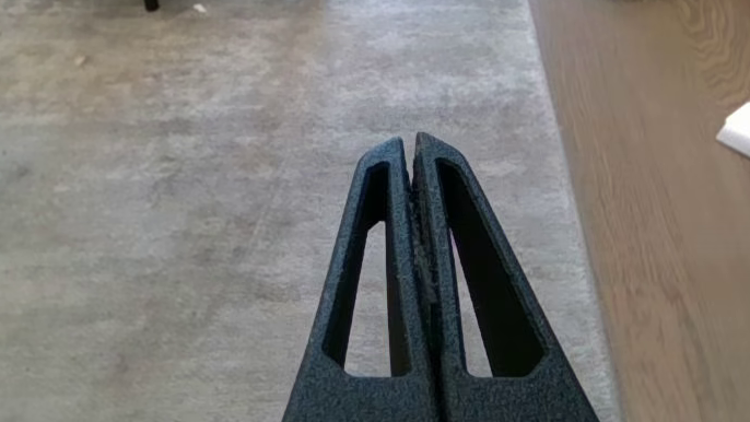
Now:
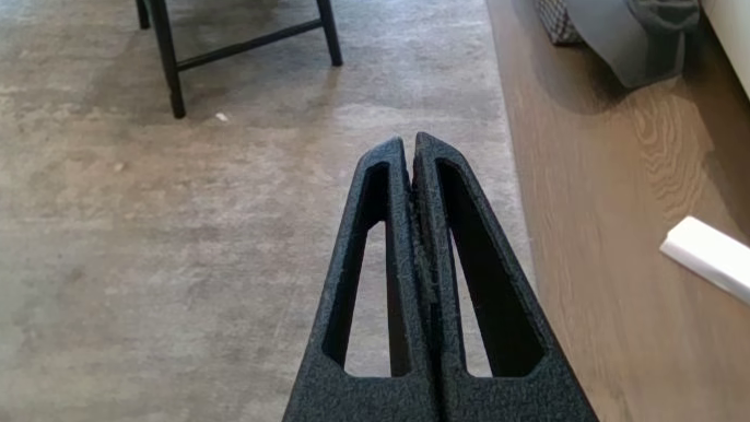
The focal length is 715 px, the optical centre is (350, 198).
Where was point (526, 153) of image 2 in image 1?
[552, 41]
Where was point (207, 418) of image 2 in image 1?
[168, 326]
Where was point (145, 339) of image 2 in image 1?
[99, 239]
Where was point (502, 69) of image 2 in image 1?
out of view
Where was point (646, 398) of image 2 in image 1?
[710, 301]
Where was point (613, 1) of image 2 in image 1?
out of view
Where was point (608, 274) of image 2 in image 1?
[655, 166]
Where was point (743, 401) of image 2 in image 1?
out of view
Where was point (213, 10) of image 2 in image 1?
out of view
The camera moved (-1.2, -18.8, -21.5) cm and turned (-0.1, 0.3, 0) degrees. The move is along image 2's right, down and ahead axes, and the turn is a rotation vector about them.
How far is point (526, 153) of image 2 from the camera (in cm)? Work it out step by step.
In image 1: (552, 41)
Lens distortion: small
Corrected for the turn = (552, 41) rotated by (0.1, -0.3, 0) degrees = (548, 40)
Shift in y = 40 - 153 = -113 px
Pixels from centre = 40 - 198 = -158 px
Depth = (focal length × move down - pixels from centre × move ahead) / shift = (715 × (-18.8) - (-158) × (-21.5)) / (-113) = (-13442 - 3397) / (-113) = -16839 / (-113) = 149.0 cm
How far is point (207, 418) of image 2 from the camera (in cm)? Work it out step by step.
In image 1: (168, 326)
Lens distortion: small
Corrected for the turn = (168, 326) rotated by (0.1, -0.3, 0) degrees = (164, 325)
Shift in y = 325 - 418 = -93 px
Pixels from centre = 325 - 198 = 127 px
Depth = (focal length × move down - pixels from centre × move ahead) / shift = (715 × (-18.8) - 127 × (-21.5)) / (-93) = (-13442 - (-2730.5)) / (-93) = -10711.5 / (-93) = 115.2 cm
